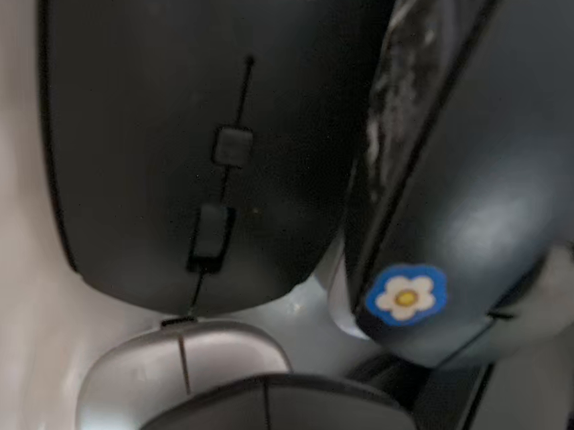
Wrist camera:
Measured across, the small blue flower sticker at pixel x=410, y=291 comes to 13 mm.
